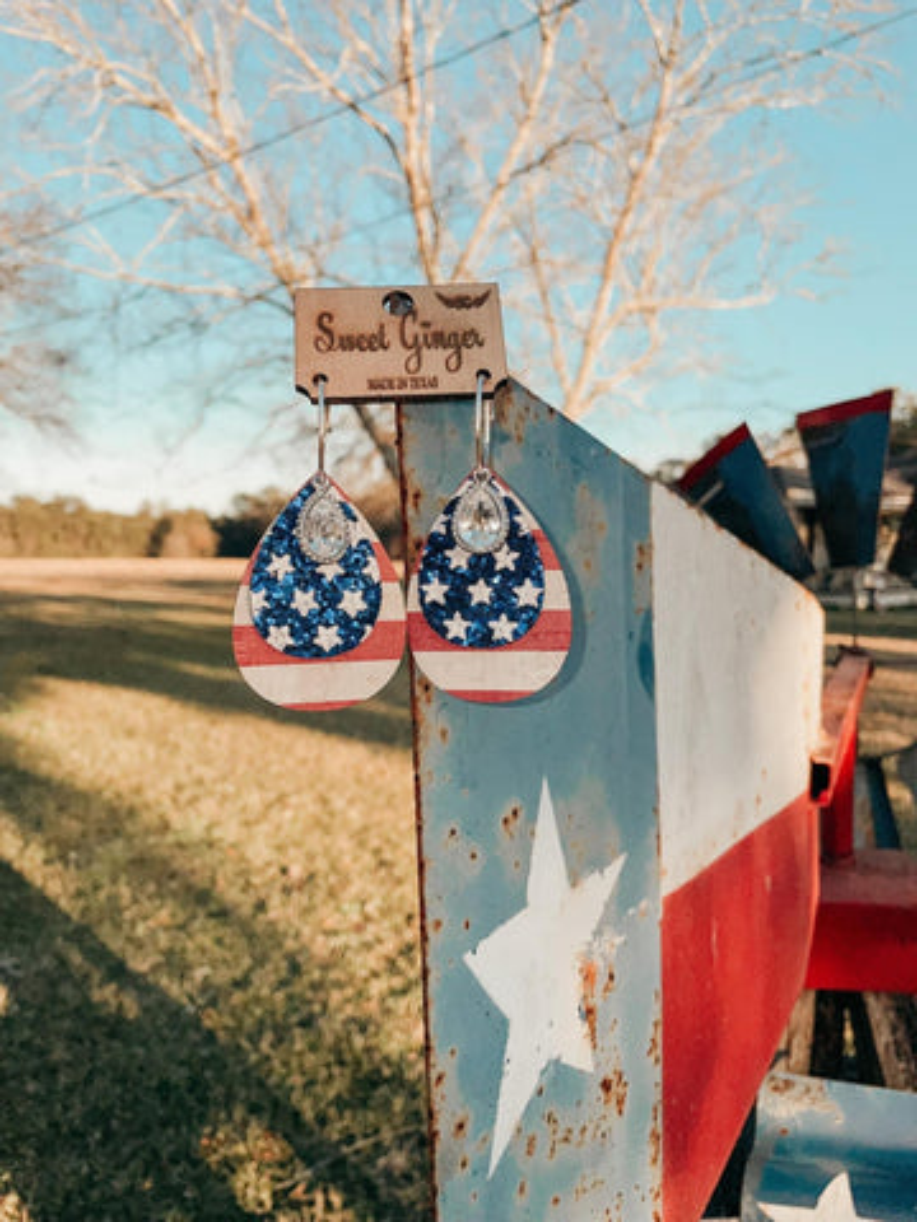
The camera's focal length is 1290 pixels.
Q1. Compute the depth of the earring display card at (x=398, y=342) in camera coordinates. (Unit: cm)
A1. That's 29.1 cm.

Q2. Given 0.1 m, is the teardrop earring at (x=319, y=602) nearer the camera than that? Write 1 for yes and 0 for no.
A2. 0

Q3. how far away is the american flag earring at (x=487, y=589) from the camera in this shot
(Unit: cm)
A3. About 30.3 cm from the camera.

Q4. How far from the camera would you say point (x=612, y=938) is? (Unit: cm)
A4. Approximately 32.7 cm.

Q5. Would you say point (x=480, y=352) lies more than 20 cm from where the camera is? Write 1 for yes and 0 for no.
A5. 1

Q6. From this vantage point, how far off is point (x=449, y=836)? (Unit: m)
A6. Maybe 0.301 m.

